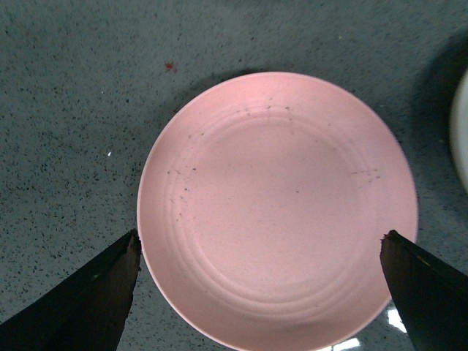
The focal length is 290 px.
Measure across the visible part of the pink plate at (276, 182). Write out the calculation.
Actual size ≈ 22.5 cm
Edge pixels: (137, 211), (417, 211)
Size in pixels = 417 - 137 = 280 px
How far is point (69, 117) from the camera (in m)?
0.258
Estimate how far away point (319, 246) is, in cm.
25.1
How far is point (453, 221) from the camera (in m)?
0.265
